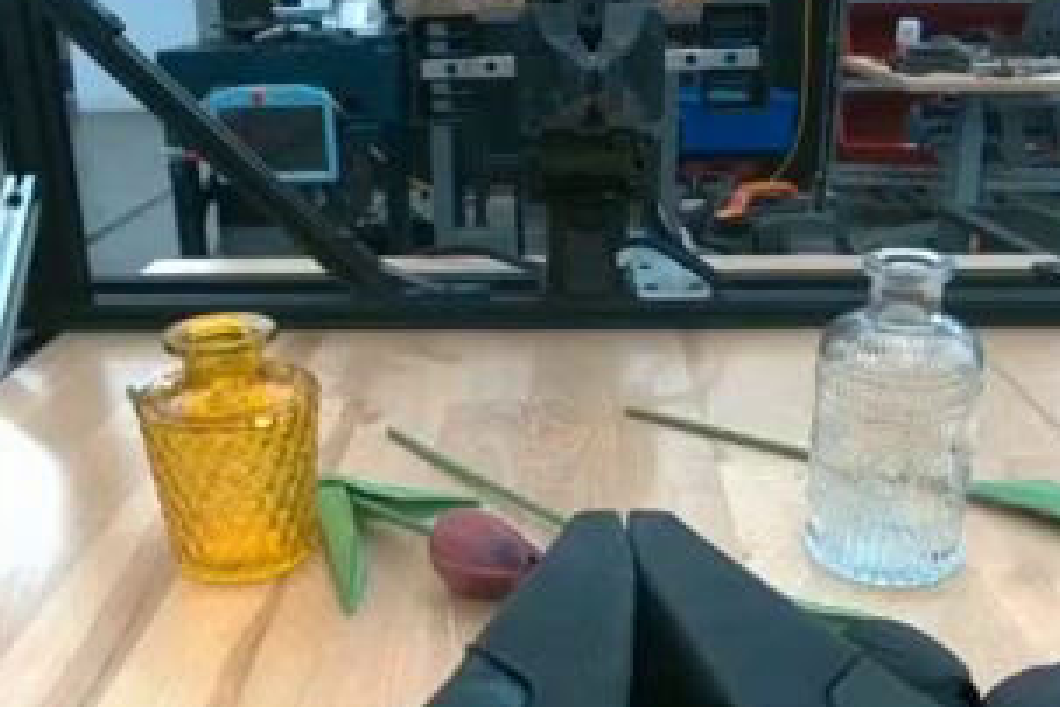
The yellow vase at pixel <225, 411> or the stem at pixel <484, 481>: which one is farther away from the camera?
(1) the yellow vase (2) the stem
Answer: (2) the stem
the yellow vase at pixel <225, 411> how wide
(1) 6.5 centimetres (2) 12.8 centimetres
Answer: (1) 6.5 centimetres
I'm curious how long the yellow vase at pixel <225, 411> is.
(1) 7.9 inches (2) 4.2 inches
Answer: (2) 4.2 inches
